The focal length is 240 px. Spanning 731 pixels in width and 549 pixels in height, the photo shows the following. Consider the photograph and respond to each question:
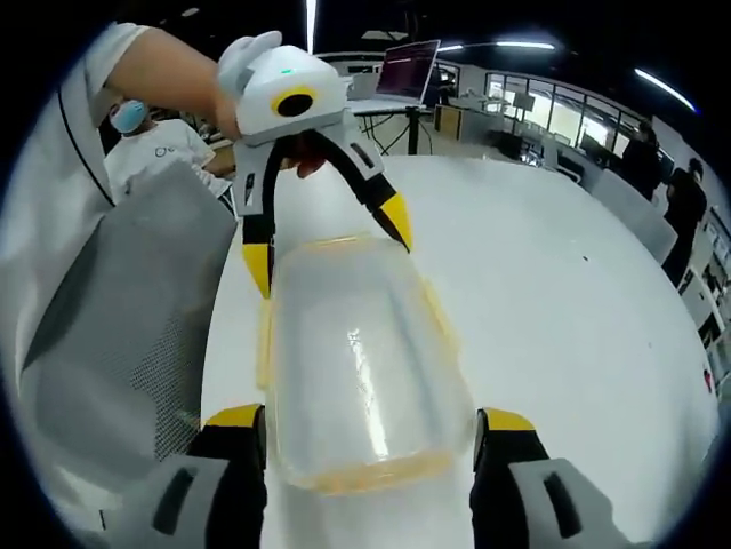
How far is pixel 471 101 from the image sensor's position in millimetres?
3331

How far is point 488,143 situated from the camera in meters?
3.73

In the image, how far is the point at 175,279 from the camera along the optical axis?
0.24m

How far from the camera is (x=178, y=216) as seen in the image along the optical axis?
27.0 centimetres

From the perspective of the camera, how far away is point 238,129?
0.451ft

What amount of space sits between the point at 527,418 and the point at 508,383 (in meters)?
0.04

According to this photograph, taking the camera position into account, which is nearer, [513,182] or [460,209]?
[460,209]

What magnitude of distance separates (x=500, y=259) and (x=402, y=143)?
10.186ft

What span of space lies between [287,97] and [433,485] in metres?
0.28

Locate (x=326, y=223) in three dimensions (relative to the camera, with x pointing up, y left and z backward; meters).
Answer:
(0.100, 0.061, -0.351)

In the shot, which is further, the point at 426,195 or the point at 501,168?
the point at 501,168

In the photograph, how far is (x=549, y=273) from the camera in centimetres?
27.2

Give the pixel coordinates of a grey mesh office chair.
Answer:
(114, 332)

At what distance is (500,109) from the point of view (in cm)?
324.3

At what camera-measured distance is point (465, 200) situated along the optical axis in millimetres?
404

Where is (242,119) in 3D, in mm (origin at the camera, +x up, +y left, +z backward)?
(115, 83, -116)

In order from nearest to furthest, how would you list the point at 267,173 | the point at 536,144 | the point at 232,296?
the point at 267,173 < the point at 232,296 < the point at 536,144

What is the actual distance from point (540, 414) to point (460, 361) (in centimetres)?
9.8
